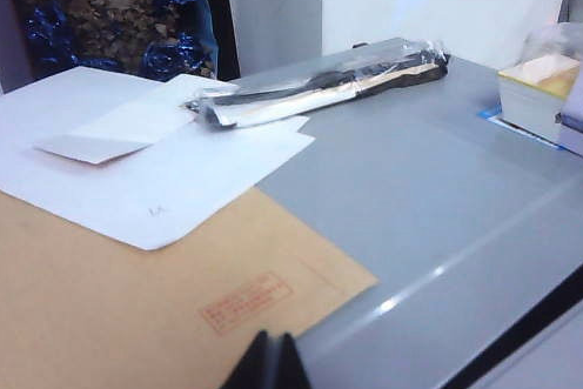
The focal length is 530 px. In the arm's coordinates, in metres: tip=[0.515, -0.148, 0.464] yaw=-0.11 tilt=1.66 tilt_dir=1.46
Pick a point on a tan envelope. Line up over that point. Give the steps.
Tan envelope: at (94, 301)
Spot straight below the gripper: below the picture
Offset right in the picture: about -0.087 m
Offset up in the picture: about 0.096 m
Picture right, in the arm's axes = (cos(yaw), sin(yaw)) = (cos(-0.11), sin(-0.11)) = (0.994, -0.110)
Picture up, in the arm's axes = (-sin(yaw), cos(yaw)) = (0.110, 0.994)
Move = offset right * picture right + offset up * picture up = -0.087 * (0.994, -0.110) + 0.096 * (0.110, 0.994) = (-0.076, 0.105) m
Goal = tip + move = (0.515, -0.148) + (-0.076, 0.105) = (0.439, -0.043) m
Distance to move = sqrt((-0.076)^2 + 0.105^2) = 0.130 m
Lined up already (within 0.02 m)? 0.130 >= 0.02, so no
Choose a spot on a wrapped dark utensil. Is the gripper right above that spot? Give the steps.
Wrapped dark utensil: at (316, 82)
Spot straight below the gripper: below the picture
Offset right in the picture: about -0.002 m
Offset up in the picture: about 0.305 m
Picture right, in the arm's axes = (cos(yaw), sin(yaw)) = (cos(-0.11), sin(-0.11)) = (0.994, -0.110)
Picture up, in the arm's axes = (-sin(yaw), cos(yaw)) = (0.110, 0.994)
Move = offset right * picture right + offset up * picture up = -0.002 * (0.994, -0.110) + 0.305 * (0.110, 0.994) = (0.032, 0.303) m
Goal = tip + move = (0.515, -0.148) + (0.032, 0.303) = (0.547, 0.155) m
Distance to move = sqrt(0.032^2 + 0.303^2) = 0.305 m
Lined up (within 0.02 m)? 0.305 >= 0.02, so no
